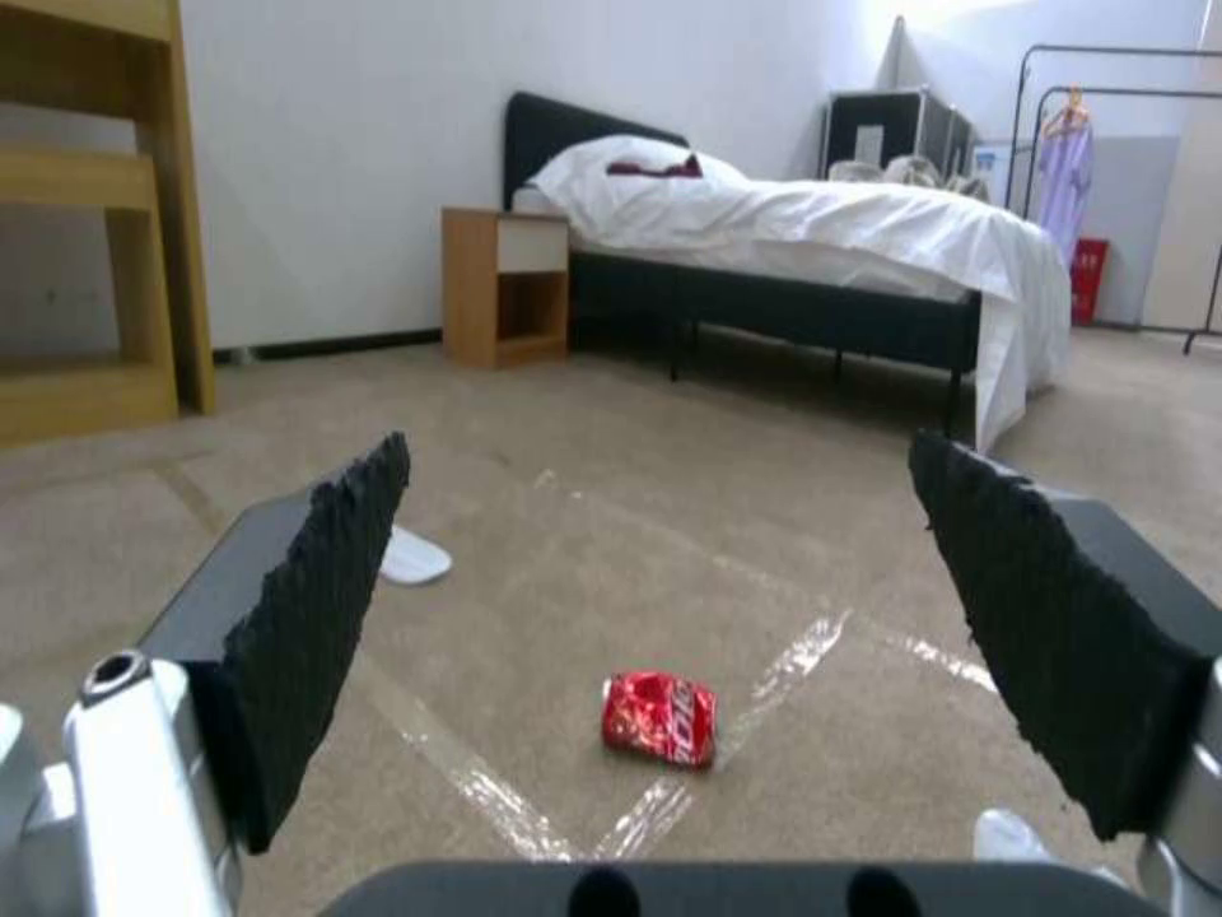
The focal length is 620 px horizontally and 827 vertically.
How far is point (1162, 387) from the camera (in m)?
2.911
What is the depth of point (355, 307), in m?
2.403
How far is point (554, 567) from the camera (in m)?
1.071
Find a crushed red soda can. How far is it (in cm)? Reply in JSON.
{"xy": [657, 716], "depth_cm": 71.1}
